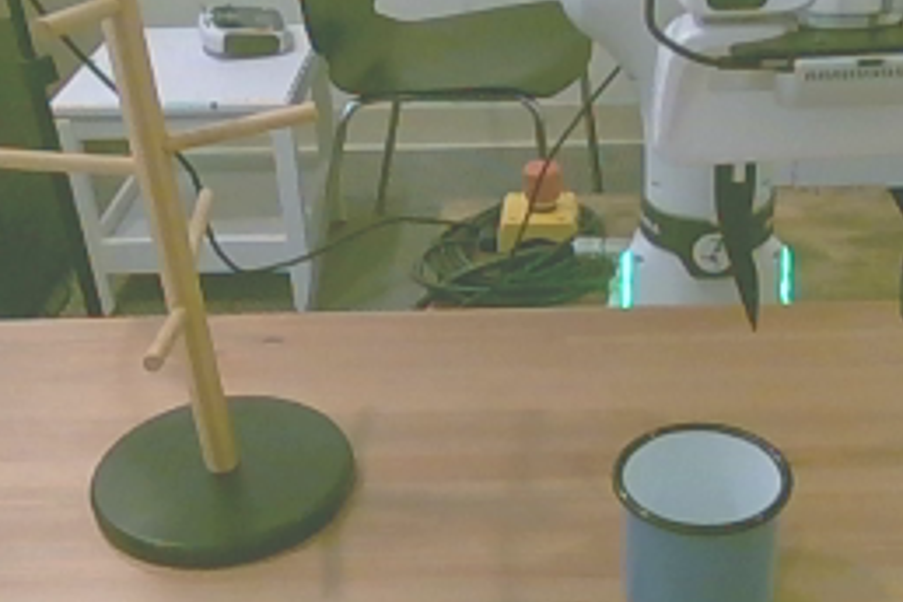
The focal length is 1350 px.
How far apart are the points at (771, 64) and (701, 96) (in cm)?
3.8
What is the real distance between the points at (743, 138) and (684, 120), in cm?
3.3
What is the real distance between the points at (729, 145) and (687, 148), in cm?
2.2
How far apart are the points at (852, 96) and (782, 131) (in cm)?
3.9
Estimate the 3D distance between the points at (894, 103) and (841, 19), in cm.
6.4
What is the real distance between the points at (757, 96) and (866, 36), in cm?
6.0
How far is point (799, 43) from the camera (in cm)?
68.2
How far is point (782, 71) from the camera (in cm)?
69.2
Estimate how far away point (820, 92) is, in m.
0.693
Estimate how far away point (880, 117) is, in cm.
69.8
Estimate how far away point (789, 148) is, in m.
0.707
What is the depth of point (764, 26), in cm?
67.0
